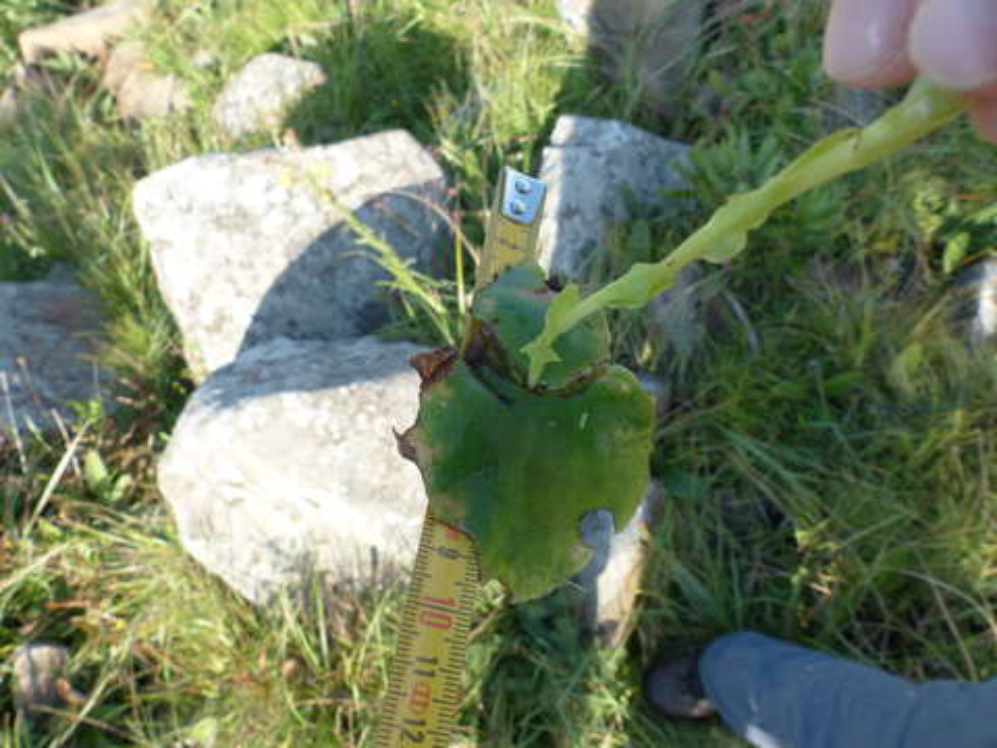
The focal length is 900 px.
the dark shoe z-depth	100.5 cm.
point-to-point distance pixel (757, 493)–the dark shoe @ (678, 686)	23.6 cm.
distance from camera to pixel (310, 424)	96.6 cm.
